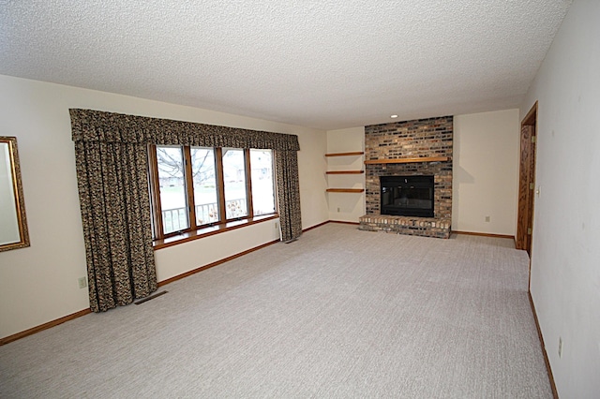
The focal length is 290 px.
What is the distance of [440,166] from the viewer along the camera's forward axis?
5945 mm

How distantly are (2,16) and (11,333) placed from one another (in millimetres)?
2633

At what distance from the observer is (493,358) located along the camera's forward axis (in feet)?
7.08

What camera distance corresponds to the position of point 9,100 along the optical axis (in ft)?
8.49

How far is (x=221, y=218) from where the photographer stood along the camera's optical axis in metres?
4.93

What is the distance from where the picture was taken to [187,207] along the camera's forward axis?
4.38m

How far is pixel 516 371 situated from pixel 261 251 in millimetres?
3819

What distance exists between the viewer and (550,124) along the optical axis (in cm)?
230

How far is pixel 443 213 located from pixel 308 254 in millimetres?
3063

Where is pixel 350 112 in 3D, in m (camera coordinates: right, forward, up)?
(0.83, 4.88, 1.44)

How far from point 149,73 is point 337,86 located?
187cm

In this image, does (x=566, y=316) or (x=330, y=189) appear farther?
(x=330, y=189)

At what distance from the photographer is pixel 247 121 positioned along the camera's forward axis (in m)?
5.00

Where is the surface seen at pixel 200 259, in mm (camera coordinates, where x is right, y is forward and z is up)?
(-1455, 4270, -881)

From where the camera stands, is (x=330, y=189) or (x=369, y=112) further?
(x=330, y=189)

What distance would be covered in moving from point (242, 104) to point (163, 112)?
3.31 ft

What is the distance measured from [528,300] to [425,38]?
9.09 ft

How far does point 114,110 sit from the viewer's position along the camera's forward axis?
328cm

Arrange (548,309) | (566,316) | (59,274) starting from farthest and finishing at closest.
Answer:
(59,274) > (548,309) > (566,316)

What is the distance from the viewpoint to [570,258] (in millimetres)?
1667

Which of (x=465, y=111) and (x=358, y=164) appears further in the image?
(x=358, y=164)

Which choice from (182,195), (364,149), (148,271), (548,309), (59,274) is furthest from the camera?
(364,149)

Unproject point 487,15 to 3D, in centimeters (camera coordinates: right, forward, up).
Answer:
(115, 179, 112)
